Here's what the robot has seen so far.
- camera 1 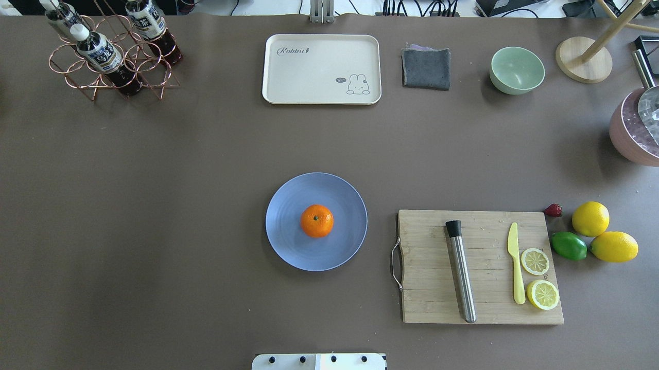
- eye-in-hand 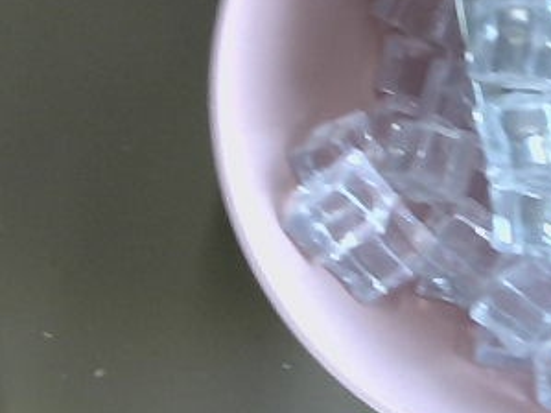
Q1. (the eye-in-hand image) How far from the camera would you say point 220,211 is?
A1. 31.8 cm.

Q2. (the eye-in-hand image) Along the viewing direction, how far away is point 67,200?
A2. 32.5 cm.

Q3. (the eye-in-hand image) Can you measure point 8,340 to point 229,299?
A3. 8.2 cm.

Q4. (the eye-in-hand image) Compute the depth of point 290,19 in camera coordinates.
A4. 24.5 cm.

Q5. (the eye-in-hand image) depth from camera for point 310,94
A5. 26.6 cm.

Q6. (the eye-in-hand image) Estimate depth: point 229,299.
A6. 32.1 cm.

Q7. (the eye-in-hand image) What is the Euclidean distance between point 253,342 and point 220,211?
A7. 5.0 cm.

